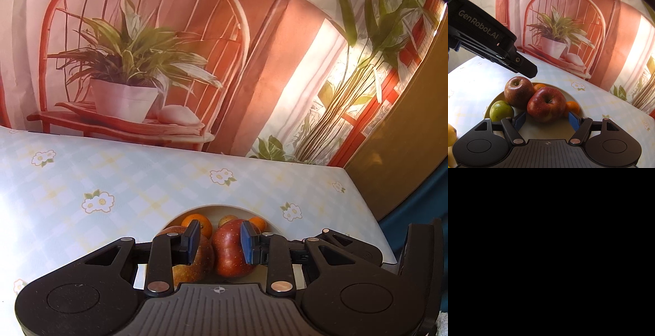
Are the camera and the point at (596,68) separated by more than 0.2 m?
Yes
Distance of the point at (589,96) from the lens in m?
0.254
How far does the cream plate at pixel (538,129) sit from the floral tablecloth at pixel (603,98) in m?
0.210
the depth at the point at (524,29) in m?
0.447
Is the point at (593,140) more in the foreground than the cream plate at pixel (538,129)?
Yes
